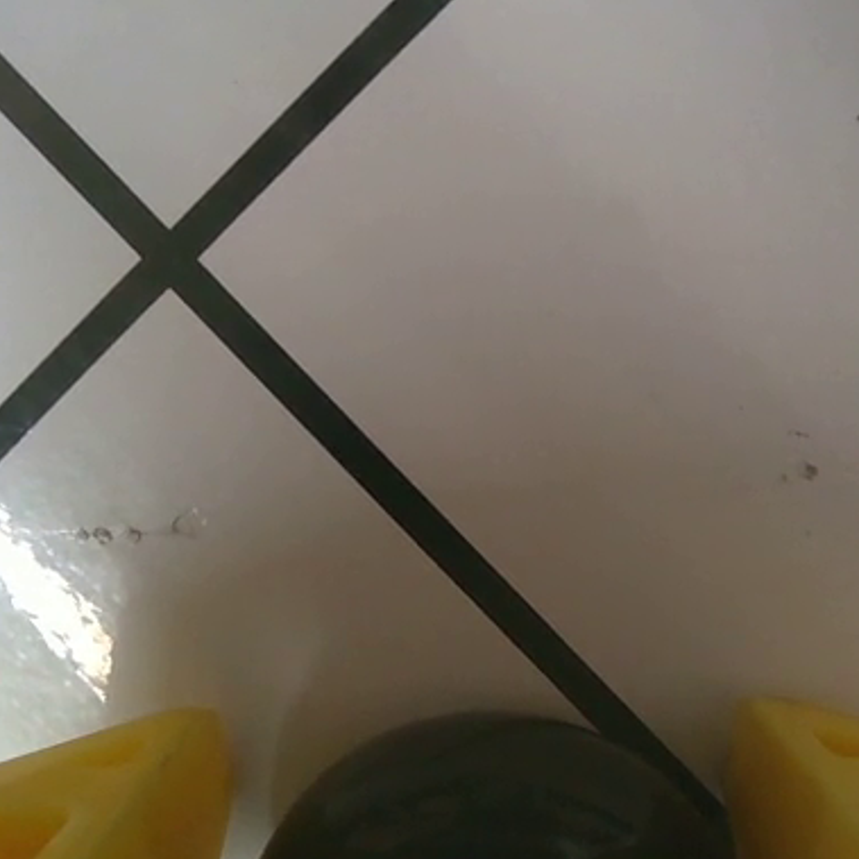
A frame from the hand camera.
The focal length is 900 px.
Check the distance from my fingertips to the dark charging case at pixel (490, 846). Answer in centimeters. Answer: Looks like 2 cm.
